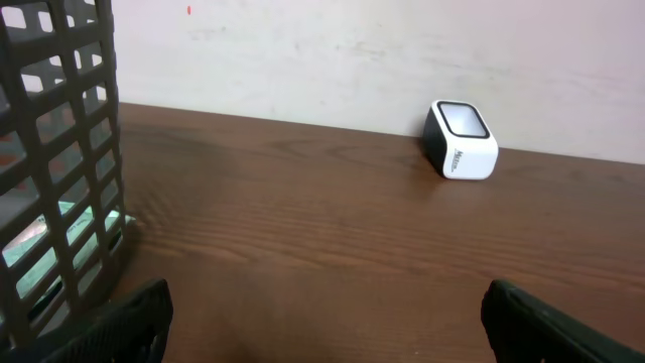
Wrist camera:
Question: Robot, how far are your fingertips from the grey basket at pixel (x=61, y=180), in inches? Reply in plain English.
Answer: approx 6.3 inches

